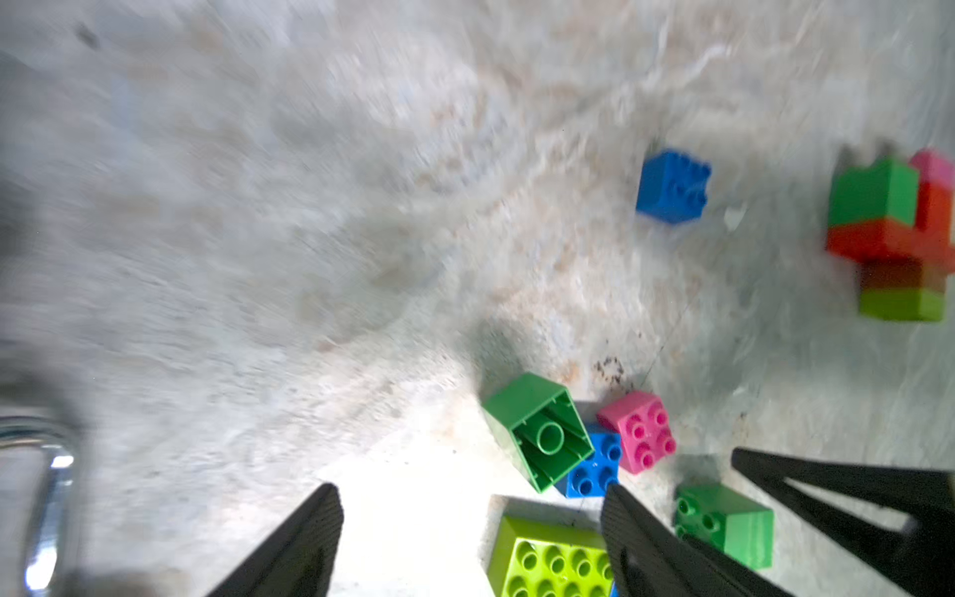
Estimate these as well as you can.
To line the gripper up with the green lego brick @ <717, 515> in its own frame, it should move 6 in right and 4 in down.
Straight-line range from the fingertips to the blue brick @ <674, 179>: 8 in.
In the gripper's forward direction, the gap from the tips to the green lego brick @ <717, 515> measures 2 in.
